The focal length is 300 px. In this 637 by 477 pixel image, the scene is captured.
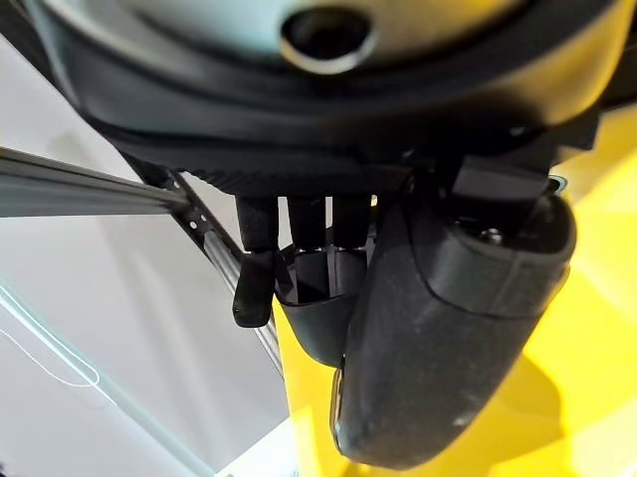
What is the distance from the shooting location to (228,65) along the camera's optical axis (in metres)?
0.045

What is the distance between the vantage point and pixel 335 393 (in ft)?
0.384

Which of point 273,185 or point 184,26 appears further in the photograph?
point 273,185

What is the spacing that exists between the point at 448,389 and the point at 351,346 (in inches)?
1.14

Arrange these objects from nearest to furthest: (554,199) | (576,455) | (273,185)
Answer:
1. (554,199)
2. (273,185)
3. (576,455)

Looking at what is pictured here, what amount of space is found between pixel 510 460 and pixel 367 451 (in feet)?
0.286

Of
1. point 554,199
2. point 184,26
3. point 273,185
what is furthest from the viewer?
point 273,185

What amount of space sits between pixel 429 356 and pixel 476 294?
0.064 ft

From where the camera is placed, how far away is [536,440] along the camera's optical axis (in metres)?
0.138

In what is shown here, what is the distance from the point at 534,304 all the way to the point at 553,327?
13.5 cm

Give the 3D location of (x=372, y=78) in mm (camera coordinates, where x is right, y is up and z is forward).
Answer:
(6, 27, 48)

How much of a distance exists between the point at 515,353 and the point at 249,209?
11.7cm

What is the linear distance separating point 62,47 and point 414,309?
0.075 meters

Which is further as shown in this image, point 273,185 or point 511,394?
point 511,394

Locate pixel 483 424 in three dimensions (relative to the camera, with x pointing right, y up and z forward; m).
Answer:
(0.074, -0.085, 0.150)

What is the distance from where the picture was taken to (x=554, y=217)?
0.062m

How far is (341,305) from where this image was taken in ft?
0.391

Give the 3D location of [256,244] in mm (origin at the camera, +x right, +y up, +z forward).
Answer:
(-38, 3, 150)

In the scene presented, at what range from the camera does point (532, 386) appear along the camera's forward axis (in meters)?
0.153

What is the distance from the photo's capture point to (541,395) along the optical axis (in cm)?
14.9

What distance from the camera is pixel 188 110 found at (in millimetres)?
51

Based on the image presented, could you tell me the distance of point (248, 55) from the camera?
0.045 metres

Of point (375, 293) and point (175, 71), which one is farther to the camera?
point (375, 293)
